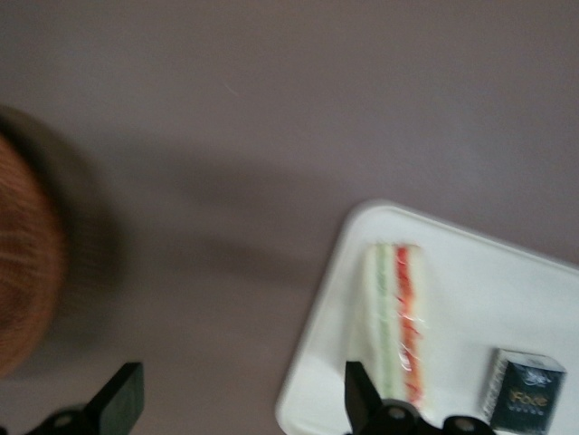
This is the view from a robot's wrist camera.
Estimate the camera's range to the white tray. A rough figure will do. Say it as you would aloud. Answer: Three hundred twenty-two millimetres
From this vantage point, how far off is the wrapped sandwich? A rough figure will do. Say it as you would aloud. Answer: Three hundred nineteen millimetres
